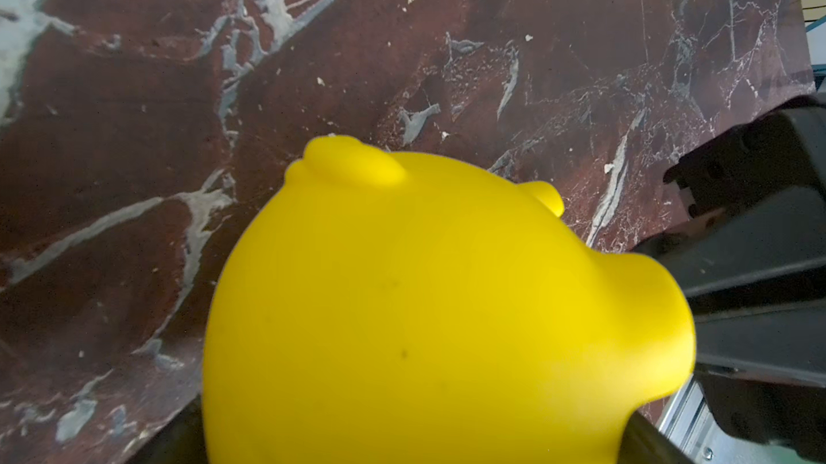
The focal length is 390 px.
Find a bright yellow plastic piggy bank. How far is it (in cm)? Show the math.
Position in the image: (383, 245)
Opposite edges: (206, 335), (694, 339)
Span in pixels = sqrt((694 - 206)**2 + (339 - 335)**2) = 488 px
Real span ~ 9.8 cm
Depth = focal length * real span / span in pixels = 390 * 9.8 / 488 = 7.8 cm
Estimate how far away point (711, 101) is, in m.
0.319
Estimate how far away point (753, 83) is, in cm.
35.6
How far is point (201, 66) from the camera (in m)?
0.134
